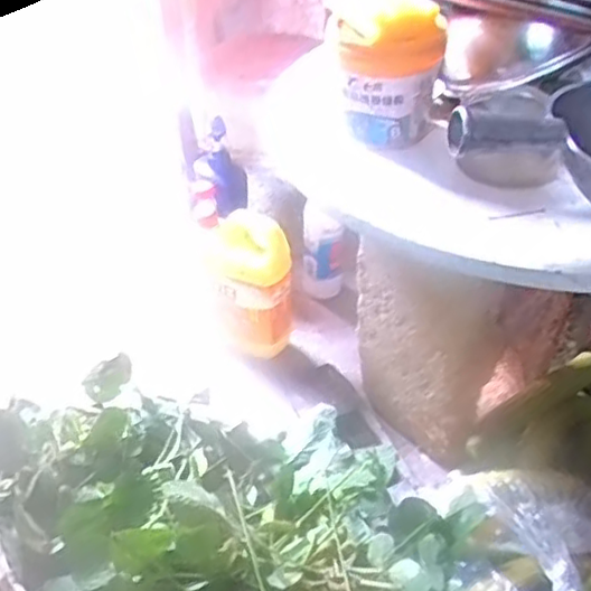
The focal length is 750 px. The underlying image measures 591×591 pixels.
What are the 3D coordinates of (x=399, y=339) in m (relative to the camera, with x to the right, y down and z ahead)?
(0.133, 0.057, 0.973)

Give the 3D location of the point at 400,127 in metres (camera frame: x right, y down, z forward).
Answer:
(0.110, -0.178, 0.797)

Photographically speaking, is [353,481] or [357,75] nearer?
[357,75]

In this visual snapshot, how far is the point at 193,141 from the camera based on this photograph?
1371 millimetres

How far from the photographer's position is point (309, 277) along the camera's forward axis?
1.291 metres

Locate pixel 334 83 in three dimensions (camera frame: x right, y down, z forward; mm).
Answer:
(41, -227, 809)

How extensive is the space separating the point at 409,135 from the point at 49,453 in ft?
1.671

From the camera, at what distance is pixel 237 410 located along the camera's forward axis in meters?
1.024

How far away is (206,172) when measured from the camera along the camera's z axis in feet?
4.098

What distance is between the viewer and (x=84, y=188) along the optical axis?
1.330m

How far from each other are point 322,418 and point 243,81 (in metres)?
0.705

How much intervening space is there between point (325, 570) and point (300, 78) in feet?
1.886

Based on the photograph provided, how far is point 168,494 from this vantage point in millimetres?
636

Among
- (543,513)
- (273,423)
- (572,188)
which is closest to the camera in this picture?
(572,188)

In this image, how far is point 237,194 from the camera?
121.6cm

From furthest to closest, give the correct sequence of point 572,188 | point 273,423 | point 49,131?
point 49,131 → point 273,423 → point 572,188

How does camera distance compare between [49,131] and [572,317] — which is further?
[49,131]

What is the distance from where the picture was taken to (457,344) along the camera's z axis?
0.883m

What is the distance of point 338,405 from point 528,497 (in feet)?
0.939

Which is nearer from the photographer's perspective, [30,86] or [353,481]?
[353,481]

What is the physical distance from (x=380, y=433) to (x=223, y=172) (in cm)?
50.3

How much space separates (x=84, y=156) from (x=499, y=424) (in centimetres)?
92.8

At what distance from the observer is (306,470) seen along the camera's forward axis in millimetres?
946
